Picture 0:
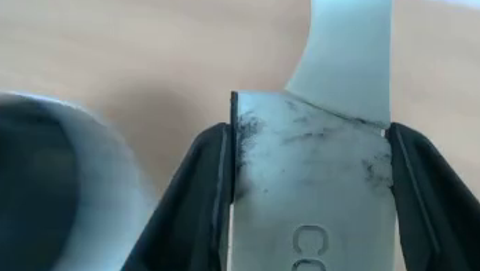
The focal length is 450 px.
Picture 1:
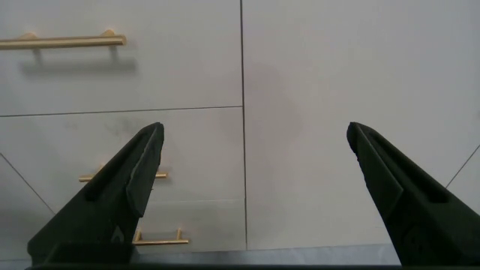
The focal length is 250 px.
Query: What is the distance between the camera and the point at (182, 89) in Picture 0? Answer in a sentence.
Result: The camera is separated from the point at (182, 89) in Picture 0 by 0.511 m.
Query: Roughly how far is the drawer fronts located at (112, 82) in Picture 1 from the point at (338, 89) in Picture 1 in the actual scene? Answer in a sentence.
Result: The distance from the drawer fronts located at (112, 82) in Picture 1 to the point at (338, 89) in Picture 1 is 0.310 m.
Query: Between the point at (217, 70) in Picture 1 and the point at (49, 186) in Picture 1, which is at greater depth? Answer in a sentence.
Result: Of the point at (217, 70) in Picture 1 and the point at (49, 186) in Picture 1, the one farther from the camera is the point at (49, 186) in Picture 1.
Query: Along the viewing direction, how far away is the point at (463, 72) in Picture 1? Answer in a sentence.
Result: Seen from the camera, the point at (463, 72) in Picture 1 lies at a depth of 0.345 m.
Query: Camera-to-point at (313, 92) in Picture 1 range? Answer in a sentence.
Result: The point at (313, 92) in Picture 1 has a depth from the camera of 0.353 m.
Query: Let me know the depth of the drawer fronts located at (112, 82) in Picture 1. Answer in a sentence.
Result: The picture puts the drawer fronts located at (112, 82) in Picture 1 at a depth of 0.325 m.
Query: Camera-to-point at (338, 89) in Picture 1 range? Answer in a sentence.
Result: From the lens, the point at (338, 89) in Picture 1 is about 0.352 m away.
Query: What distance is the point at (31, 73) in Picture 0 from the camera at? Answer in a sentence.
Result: Looking through the camera, the point at (31, 73) in Picture 0 is about 0.534 m away.
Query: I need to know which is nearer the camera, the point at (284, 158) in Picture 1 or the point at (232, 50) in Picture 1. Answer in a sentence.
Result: Of the point at (232, 50) in Picture 1 and the point at (284, 158) in Picture 1, the one nearer the lens is the point at (232, 50) in Picture 1.
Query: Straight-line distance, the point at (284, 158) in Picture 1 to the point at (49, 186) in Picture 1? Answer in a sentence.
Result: The straight-line distance between the point at (284, 158) in Picture 1 and the point at (49, 186) in Picture 1 is 0.449 m.
